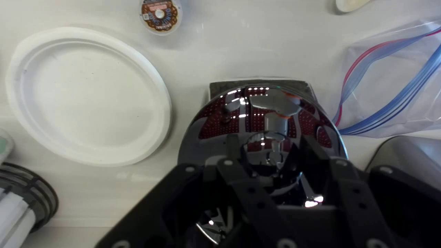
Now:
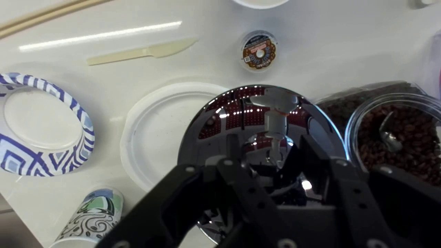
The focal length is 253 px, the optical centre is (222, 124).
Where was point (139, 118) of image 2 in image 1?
[31, 56]
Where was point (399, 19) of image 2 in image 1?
[316, 20]
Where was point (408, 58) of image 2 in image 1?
[321, 63]
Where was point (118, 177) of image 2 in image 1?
[7, 119]
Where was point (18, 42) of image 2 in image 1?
out of view
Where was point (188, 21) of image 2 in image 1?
out of view
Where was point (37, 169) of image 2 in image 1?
out of view
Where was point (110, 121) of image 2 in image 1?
[0, 54]
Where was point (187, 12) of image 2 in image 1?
out of view
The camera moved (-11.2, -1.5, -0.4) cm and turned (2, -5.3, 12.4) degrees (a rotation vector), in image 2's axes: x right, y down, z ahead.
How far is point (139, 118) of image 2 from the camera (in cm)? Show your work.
Match in image 1: (31, 56)
Lens distortion: small
Without the rotation = (31, 56) rotated by (-2, 5.3, -12.4) degrees = (58, 106)
Disparity in x = 58 - 139 = -81 px
Pixels from centre = 58 - 222 = -164 px
Depth = (focal length * move right - pixels from centre * move ahead) / disparity = (253 * (-11.2) - (-164) * (-0.4)) / (-81) = (-2833.6 - 65.6) / (-81) = -2899.2 / (-81) = 35.8 cm
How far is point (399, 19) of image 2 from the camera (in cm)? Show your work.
Match in image 1: (316, 20)
Lens distortion: small
Without the rotation = (316, 20) rotated by (-2, 5.3, -12.4) degrees = (317, 6)
Disparity in x = 317 - 399 = -82 px
Pixels from centre = 317 - 222 = 95 px
Depth = (focal length * move right - pixels from centre * move ahead) / disparity = (253 * (-11.2) - 95 * (-0.4)) / (-82) = (-2833.6 - (-38)) / (-82) = -2795.6 / (-82) = 34.1 cm
